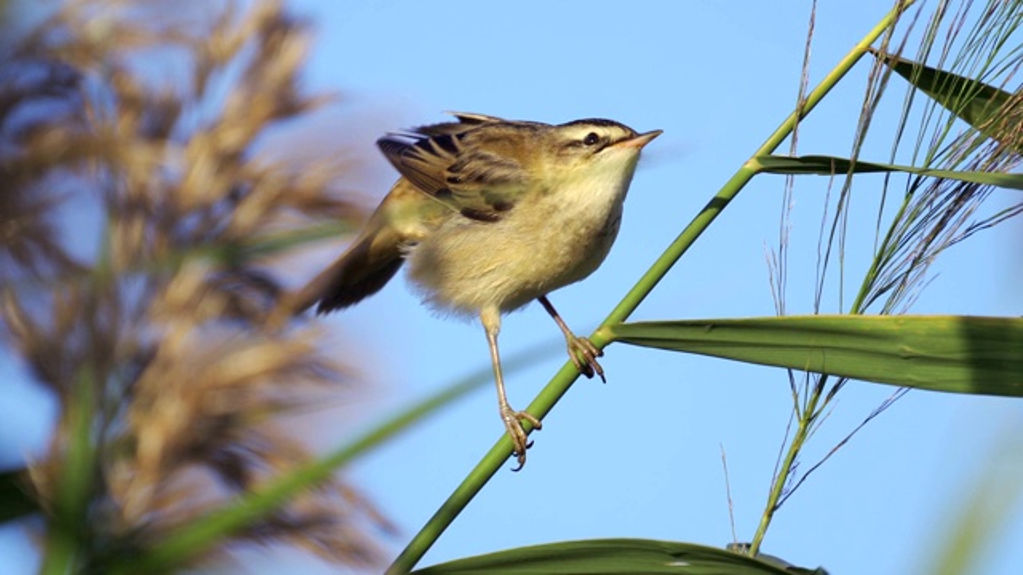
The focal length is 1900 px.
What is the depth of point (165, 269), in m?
0.30
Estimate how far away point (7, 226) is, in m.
0.30
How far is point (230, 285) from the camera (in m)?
0.31
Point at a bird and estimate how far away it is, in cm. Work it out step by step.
Pixel: (489, 227)
Opposite edges: (291, 310), (659, 134)
Span in the image = sqrt((659 - 291)**2 + (310 - 134)**2) = 408 px
Actual span ~ 11.3 cm
Depth = focal length * actual span / span in the image = 1900 * 11.3 / 408 = 52.6 cm
